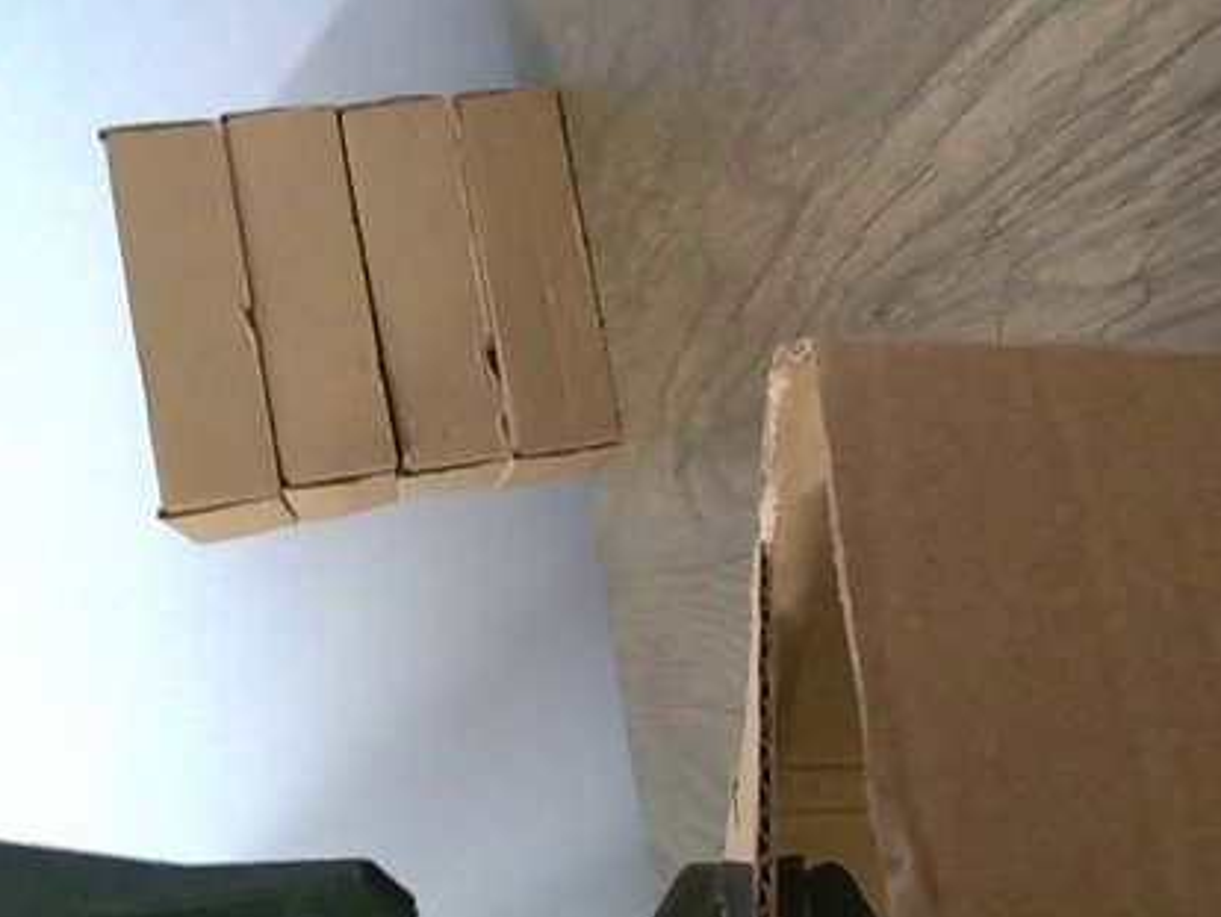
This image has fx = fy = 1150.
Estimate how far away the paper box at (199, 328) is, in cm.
48.8
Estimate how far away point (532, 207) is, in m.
0.559
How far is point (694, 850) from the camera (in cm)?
55.6
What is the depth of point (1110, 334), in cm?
19.5
